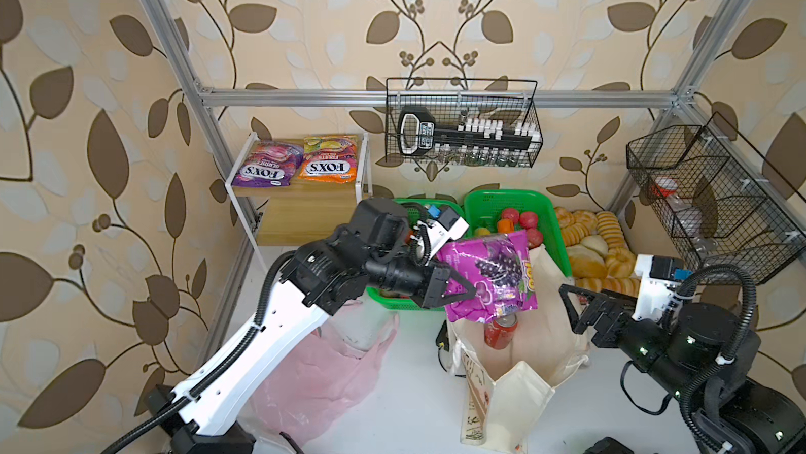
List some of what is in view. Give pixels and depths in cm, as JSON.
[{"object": "red capped plastic bottle", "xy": [666, 186], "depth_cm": 81.7}]
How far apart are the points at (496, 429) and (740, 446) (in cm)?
47.8
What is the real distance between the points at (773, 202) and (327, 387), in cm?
94.2
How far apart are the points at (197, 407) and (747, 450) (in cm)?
60.8
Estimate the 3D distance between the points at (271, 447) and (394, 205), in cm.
40.6
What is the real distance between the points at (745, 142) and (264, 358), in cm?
93.5
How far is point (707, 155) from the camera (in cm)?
81.0
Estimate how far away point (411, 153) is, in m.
0.887
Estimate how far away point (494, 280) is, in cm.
56.7
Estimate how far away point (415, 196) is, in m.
1.184
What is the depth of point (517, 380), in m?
0.652
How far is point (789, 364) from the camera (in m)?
0.677
